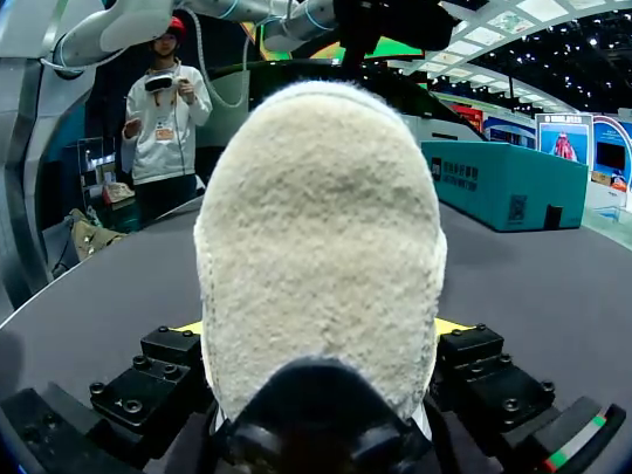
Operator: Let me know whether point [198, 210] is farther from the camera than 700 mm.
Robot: nope
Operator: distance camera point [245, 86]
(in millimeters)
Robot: approx. 2219 mm
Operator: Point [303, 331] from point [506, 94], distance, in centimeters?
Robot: approx. 821.0 cm
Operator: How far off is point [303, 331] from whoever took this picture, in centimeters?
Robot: approx. 5.3 cm
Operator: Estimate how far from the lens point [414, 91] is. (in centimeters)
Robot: approx. 222.5 cm
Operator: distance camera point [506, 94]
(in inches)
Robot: approx. 183.1 in
